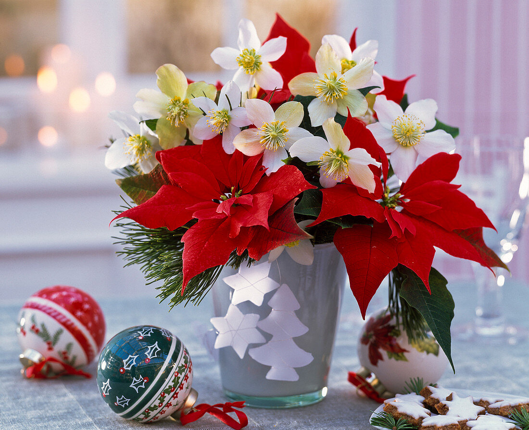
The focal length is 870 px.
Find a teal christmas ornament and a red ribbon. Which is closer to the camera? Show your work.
Teal christmas ornament: pixel (146, 374), depth ≈ 70.6 cm
Red ribbon: pixel (42, 375), depth ≈ 84.1 cm
Compare the depths: 70.6 < 84.1
Answer: teal christmas ornament
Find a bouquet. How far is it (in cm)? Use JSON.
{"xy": [295, 174], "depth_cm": 67.6}
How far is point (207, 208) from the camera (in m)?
0.694
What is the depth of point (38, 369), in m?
0.837
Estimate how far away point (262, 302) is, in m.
0.729
